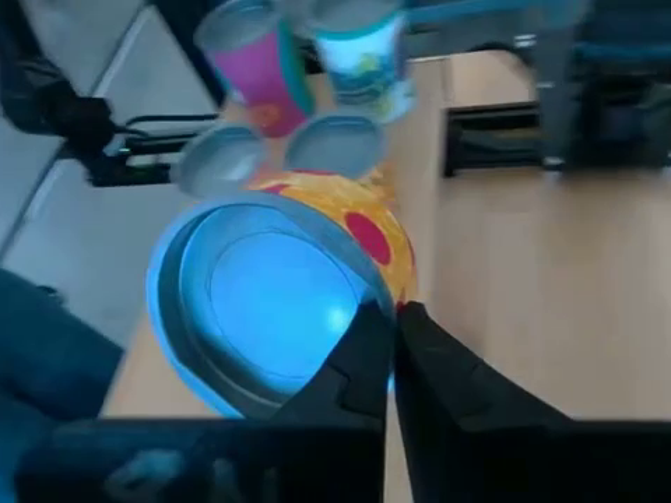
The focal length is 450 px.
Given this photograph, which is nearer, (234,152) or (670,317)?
(234,152)

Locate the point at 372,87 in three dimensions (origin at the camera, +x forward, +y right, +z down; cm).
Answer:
(31.3, 2.6, -11.4)

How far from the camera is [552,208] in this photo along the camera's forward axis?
0.43m

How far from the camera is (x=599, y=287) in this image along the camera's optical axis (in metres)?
0.38

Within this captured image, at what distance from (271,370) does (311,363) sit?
1.2cm

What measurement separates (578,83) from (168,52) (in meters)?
2.56

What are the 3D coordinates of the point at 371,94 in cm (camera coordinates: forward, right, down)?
(31.6, 2.5, -11.0)

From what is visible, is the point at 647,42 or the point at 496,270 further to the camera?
the point at 496,270

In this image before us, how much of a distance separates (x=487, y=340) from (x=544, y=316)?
0.173 ft

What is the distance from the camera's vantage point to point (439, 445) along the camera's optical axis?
0.07m

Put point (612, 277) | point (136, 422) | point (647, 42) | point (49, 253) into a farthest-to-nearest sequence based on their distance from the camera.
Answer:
point (49, 253) > point (612, 277) > point (647, 42) > point (136, 422)

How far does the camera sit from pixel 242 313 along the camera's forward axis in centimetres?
12.4

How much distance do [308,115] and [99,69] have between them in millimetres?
2796

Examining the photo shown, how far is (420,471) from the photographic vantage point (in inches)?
3.29

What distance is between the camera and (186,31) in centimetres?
39.2

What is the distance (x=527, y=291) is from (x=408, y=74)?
0.700 feet

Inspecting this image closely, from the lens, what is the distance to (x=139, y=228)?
6.095ft

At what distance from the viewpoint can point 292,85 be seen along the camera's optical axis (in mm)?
341

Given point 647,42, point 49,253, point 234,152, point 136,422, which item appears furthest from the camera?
point 49,253

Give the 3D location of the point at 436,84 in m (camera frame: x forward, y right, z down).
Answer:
(0.353, 0.080, -0.131)

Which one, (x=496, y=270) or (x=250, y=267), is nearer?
(x=250, y=267)

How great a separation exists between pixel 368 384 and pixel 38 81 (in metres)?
0.62

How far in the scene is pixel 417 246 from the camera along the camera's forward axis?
281 mm
